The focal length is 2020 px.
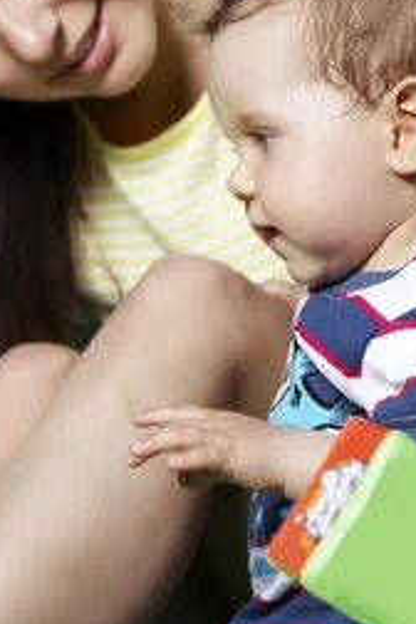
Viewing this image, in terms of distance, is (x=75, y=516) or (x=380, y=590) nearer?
(x=380, y=590)

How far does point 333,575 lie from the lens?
109 cm

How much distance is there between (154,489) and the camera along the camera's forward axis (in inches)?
57.0

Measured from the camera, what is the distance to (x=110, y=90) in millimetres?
1996

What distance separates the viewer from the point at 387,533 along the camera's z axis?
108 cm

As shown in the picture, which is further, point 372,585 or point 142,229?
point 142,229

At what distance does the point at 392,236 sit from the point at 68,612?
35cm

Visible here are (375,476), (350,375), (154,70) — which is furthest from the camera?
(154,70)

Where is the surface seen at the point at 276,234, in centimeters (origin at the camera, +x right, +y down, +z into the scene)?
(5, -6, 143)

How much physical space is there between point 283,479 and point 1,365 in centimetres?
55

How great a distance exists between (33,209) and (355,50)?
814mm

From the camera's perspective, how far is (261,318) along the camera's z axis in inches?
59.9

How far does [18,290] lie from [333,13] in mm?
797

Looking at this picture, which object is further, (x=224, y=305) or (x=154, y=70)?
(x=154, y=70)

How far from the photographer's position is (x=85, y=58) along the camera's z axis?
6.52 feet

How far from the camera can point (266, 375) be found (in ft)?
5.04

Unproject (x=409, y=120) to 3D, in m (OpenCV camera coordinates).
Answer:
(0.14, -0.13, 1.39)

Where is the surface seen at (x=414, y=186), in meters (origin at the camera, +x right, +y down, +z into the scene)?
(0.14, -0.09, 1.40)

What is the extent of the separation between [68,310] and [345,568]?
109 centimetres

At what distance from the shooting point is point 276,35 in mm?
1423

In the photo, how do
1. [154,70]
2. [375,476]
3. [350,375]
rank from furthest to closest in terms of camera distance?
[154,70] > [350,375] > [375,476]

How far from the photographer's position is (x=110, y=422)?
56.6 inches

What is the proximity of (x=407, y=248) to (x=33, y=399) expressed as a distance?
0.39 metres
